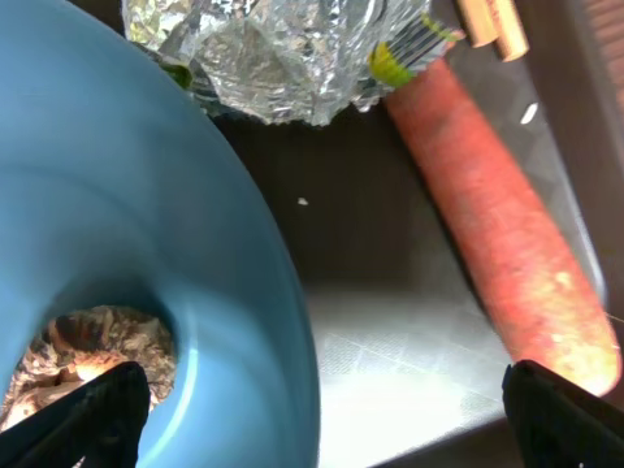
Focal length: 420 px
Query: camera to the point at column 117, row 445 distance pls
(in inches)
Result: 3.3
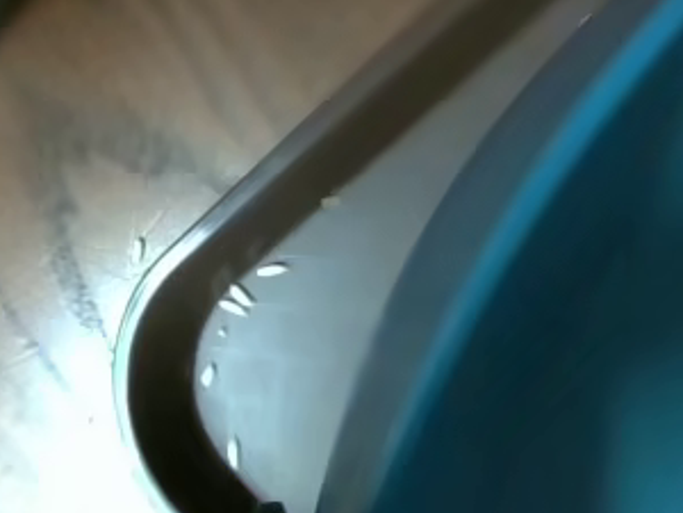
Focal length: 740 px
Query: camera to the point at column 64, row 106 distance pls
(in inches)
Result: 6.9
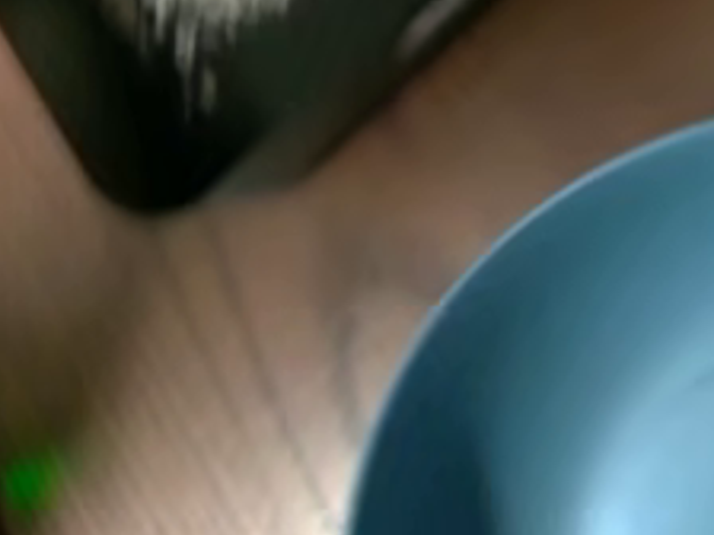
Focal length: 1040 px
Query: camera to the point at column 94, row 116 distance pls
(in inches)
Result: 11.0
